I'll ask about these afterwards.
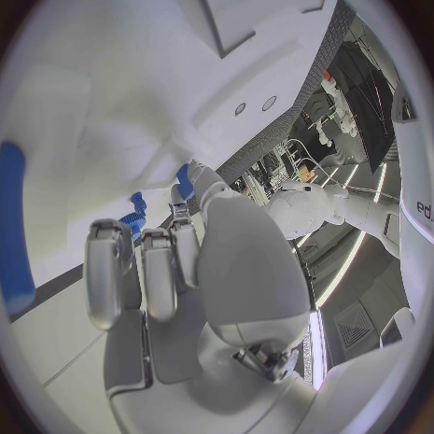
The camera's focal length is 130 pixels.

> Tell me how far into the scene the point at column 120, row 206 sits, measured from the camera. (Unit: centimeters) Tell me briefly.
11.6cm.
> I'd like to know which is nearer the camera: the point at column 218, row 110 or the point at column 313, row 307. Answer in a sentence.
The point at column 218, row 110 is nearer.
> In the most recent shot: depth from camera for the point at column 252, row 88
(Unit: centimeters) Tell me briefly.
9.0cm, roughly.
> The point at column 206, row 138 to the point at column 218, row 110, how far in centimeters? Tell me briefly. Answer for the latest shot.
roughly 3.4cm
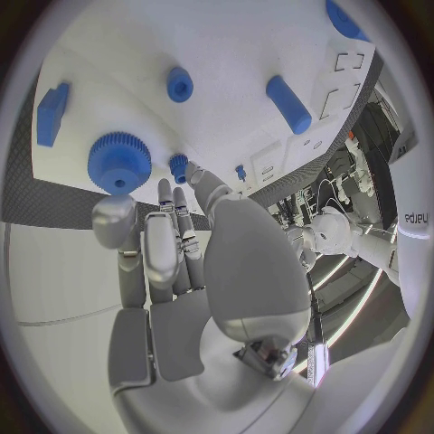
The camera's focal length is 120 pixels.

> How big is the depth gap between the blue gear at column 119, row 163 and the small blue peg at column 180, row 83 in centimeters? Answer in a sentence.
Depth difference is 3.3cm.
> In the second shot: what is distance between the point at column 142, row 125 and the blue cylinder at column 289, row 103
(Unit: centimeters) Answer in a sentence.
That's roughly 10.9cm.
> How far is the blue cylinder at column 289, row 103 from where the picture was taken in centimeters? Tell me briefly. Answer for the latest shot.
Depth: 6.0cm.
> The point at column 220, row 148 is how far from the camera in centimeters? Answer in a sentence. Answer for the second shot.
That's 13.6cm.
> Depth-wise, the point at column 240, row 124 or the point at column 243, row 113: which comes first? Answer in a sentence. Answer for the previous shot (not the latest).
I'd say the point at column 243, row 113.
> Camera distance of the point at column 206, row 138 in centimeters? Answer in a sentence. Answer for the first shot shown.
The point at column 206, row 138 sits about 12.4cm away.
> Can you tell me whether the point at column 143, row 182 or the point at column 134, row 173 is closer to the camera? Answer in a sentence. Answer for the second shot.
The nearer one is the point at column 134, row 173.
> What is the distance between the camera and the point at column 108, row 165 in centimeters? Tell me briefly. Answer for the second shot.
Looks like 7.2cm.
